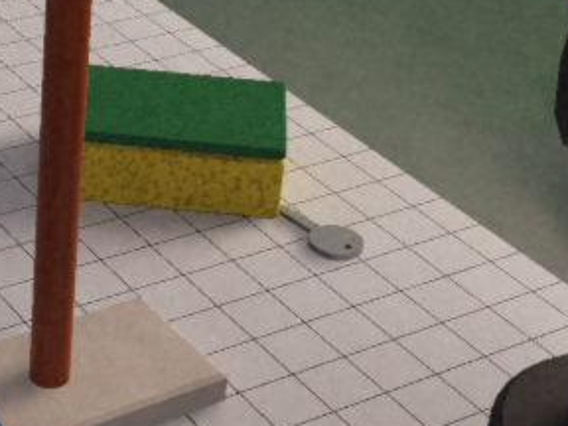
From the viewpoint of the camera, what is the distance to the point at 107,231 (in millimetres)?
727

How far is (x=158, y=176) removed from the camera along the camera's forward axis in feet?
2.425

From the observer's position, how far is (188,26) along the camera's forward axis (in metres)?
0.926

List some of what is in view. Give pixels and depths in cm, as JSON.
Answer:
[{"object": "sponge", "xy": [184, 141], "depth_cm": 73.0}, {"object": "key", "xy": [328, 237], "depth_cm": 73.9}]

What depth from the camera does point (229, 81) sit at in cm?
78.6

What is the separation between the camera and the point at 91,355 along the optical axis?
62.2 centimetres

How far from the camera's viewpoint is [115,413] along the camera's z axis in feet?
1.954
